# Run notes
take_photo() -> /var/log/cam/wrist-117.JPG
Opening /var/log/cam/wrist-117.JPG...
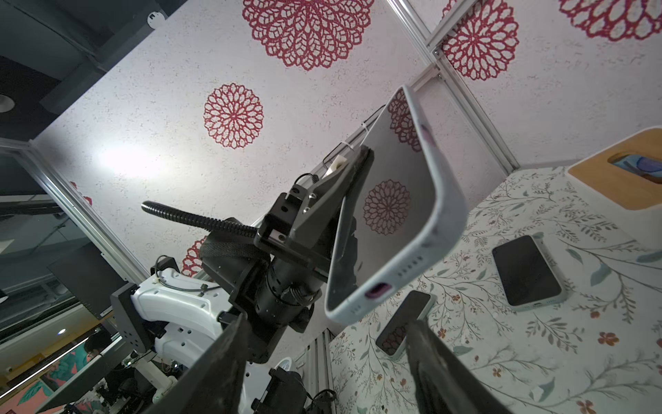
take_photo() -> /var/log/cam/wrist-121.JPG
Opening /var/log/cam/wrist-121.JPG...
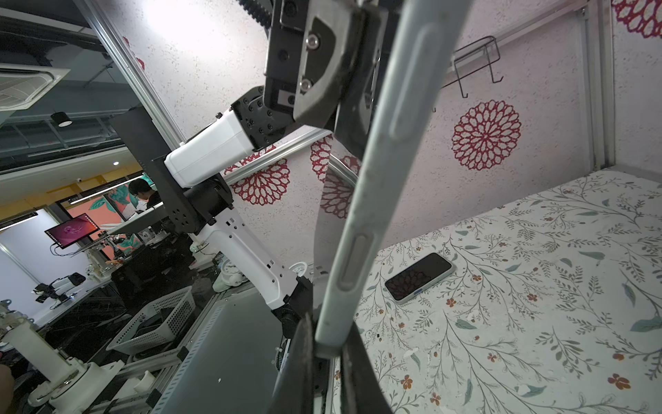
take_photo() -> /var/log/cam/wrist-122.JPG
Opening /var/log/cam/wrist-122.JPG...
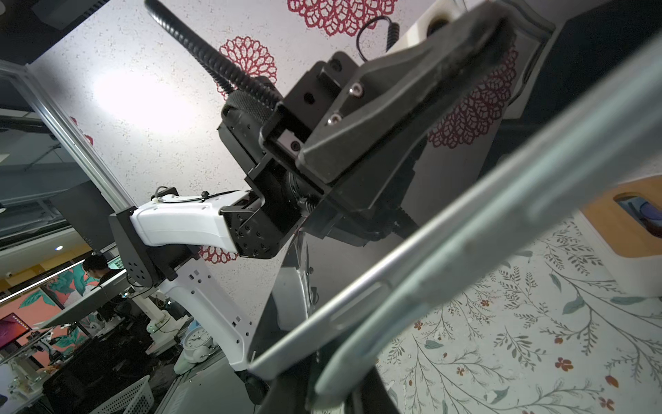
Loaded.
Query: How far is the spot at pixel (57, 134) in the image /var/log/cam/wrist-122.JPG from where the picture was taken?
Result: About 612 mm.
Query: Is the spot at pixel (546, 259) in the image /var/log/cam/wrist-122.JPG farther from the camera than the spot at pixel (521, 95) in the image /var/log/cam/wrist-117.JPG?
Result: No.
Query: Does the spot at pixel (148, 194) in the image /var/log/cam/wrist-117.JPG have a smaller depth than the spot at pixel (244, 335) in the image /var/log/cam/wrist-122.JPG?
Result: No.
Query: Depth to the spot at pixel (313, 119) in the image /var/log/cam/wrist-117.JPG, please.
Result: About 684 mm.
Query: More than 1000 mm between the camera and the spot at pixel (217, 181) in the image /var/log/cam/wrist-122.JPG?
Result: No.
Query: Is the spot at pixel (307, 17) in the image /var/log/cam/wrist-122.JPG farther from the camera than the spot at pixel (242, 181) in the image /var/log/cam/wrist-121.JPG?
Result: No.
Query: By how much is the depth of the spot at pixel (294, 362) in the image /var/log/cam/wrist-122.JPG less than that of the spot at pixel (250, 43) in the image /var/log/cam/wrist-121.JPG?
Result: 520 mm.
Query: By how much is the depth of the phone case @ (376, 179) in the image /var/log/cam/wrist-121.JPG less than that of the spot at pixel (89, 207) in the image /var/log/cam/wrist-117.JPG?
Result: 606 mm.
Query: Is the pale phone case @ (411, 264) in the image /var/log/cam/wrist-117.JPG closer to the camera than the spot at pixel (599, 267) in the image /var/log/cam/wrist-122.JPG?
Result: Yes.
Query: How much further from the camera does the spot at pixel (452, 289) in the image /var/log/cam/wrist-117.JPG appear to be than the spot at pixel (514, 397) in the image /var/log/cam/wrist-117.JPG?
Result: About 204 mm.
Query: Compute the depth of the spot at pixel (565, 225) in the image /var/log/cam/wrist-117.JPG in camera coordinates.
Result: About 412 mm.
